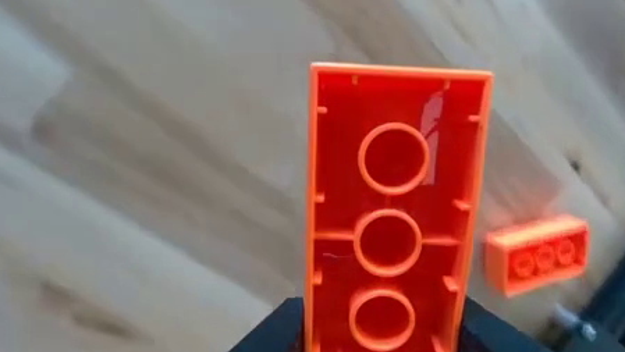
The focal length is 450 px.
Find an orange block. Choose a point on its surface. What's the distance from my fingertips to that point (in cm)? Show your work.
Where the fingertips would meet: at (368, 315), depth ≈ 10.9 cm
Orange block: at (535, 251), depth ≈ 27.6 cm
Forward = object depth - fingertip depth = 27.6 - 10.9 = 16.7 cm
Right of the fingertips ≈ 11.9 cm
Down from the fingertips ≈ -1.1 cm
Distance = √(forward² + right² + down²) = √(16.7² + 11.9² + (-1.1)²) = 20.5 cm
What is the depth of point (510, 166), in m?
0.28
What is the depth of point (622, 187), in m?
0.32
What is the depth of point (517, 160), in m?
0.28
